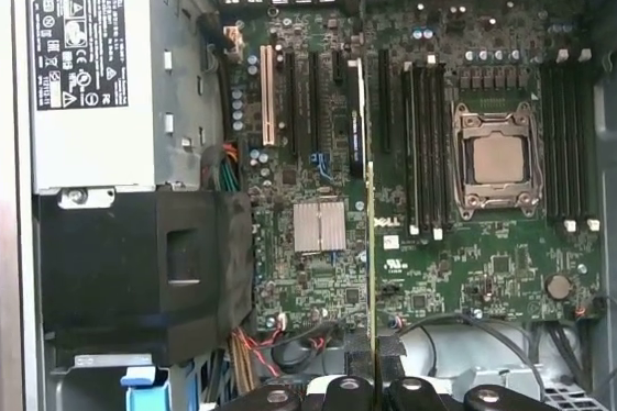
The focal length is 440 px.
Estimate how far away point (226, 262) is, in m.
0.28
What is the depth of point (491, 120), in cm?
38.2
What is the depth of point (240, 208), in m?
0.32
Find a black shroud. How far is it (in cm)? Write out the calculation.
Pixel: (149, 259)
Edge pixels: (145, 192), (145, 353)
Size in the image = 353 - 192 = 161 px
Real size ≈ 9.1 cm
Depth = focal length * real size / size in the image = 440 * 9.1 / 161 = 24.9 cm
